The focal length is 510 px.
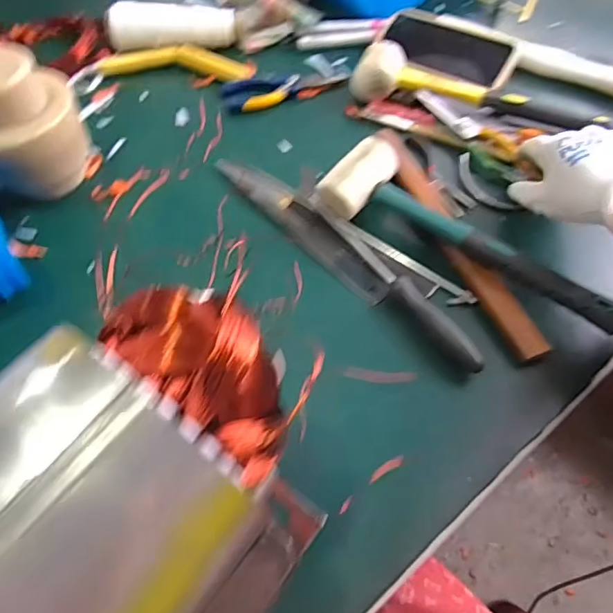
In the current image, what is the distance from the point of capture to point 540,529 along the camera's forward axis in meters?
1.06

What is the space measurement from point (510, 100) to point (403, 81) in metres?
0.12

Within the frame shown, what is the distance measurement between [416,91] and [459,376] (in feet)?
1.12

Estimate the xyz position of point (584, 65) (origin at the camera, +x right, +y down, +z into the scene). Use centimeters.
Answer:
(32.6, -28.3, 59.4)

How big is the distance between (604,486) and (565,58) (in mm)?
899

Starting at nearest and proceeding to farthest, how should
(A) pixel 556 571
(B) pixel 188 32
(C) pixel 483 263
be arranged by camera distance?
1. (C) pixel 483 263
2. (B) pixel 188 32
3. (A) pixel 556 571

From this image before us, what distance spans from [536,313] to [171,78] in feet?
1.69

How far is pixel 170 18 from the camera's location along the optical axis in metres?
0.65

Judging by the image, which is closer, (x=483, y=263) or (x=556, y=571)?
(x=483, y=263)

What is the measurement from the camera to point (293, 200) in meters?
0.52

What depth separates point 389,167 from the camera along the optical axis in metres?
0.49

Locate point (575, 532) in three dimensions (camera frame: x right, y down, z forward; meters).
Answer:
(0.560, 0.470, 1.056)

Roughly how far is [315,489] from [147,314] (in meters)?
0.19

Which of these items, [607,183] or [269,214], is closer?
[607,183]

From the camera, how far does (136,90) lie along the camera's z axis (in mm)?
634

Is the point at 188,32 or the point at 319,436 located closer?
the point at 319,436

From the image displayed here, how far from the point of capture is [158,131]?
0.60 meters

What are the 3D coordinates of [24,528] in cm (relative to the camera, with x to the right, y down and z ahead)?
(-10.4, 8.2, 18.8)

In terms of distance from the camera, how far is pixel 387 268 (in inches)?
18.15

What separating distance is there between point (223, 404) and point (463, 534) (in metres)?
0.98

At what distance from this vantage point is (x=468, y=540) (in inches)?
41.19

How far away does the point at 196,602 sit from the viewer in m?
0.22

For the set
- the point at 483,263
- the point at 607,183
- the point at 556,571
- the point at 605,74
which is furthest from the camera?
the point at 556,571
